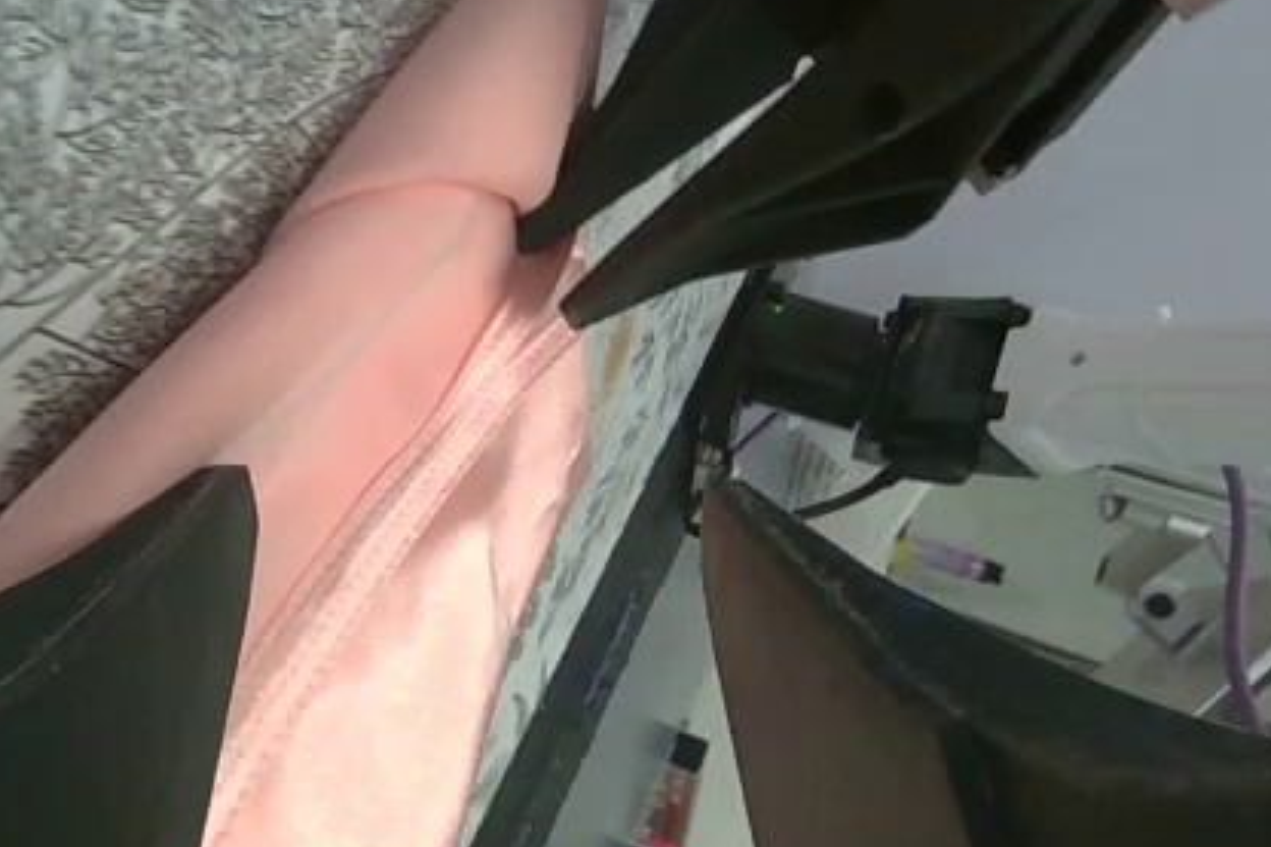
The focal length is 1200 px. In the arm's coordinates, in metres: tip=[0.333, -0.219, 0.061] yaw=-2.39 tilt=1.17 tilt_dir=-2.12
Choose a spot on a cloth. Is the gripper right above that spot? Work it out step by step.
Cloth: at (395, 380)
Going straight down, the gripper lands at: (264, 433)
Gap right in the picture ~ 0.037 m
Gap up in the picture ~ -0.017 m, after correcting for the viewing angle (in raw pixels, the point is above the landing spot)
Picture right, in the arm's axes = (cos(yaw), sin(yaw)) = (cos(-2.39), sin(-2.39)) = (-0.731, -0.683)
Picture up, in the arm's axes = (-sin(yaw), cos(yaw)) = (0.683, -0.731)
Move = gap right * picture right + gap up * picture up = 0.037 * (-0.731, -0.683) + (-0.017) * (0.683, -0.731) = (-0.039, -0.013) m
New position = tip + move = (0.333, -0.219) + (-0.039, -0.013) = (0.294, -0.232) m
Length of the move = sqrt((-0.039)**2 + (-0.013)**2) = 0.041 m
Lined up (within 0.02 m)? 0.041 >= 0.02, so no
